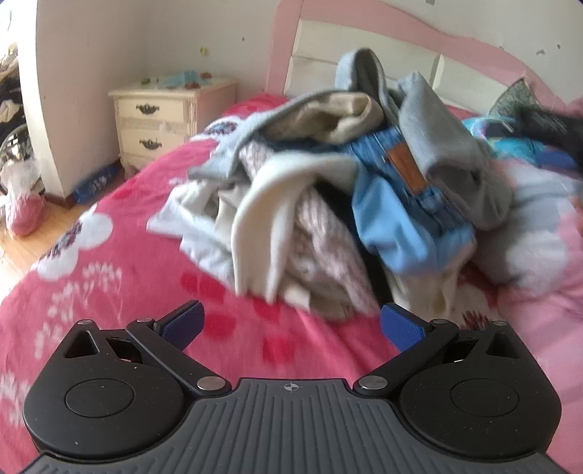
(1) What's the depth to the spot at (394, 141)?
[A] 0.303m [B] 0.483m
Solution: [A]
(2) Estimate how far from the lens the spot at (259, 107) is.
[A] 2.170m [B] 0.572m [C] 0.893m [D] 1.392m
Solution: [C]
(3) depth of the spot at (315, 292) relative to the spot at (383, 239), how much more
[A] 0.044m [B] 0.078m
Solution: [B]
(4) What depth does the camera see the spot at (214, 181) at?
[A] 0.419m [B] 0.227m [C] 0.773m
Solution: [A]
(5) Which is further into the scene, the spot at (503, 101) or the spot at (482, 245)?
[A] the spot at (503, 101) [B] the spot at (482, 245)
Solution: [A]
